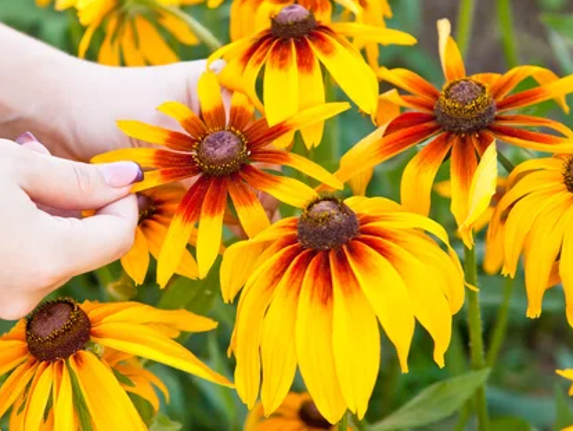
[INFO] the yellow flower at (337, 300) - width: 8.7 cm
[INFO] the rudbeckia flower at (217, 169) distance from viewpoint: 61.2 cm
[INFO] larger of pair the rudbeckia flower at (217, 169) and the red-tinged petal at (182, 229): the rudbeckia flower
